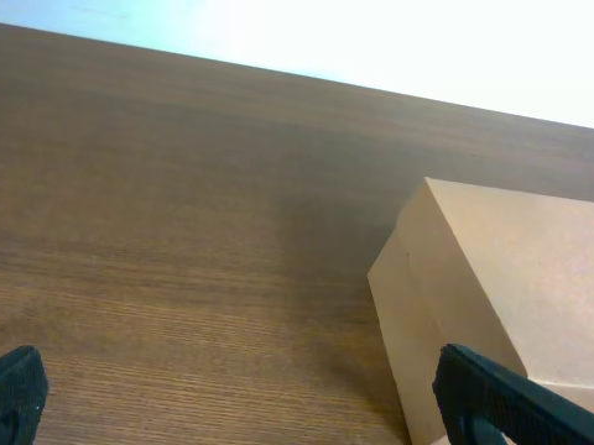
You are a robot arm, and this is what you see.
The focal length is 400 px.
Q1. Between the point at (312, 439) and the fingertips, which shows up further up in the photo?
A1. the fingertips

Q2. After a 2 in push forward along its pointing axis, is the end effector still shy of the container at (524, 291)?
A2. yes

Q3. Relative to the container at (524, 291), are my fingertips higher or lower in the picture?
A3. lower

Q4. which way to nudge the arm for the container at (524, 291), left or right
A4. right

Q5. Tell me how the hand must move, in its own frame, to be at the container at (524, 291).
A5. 5.3 in to the right; 1.7 in down; 3.5 in forward

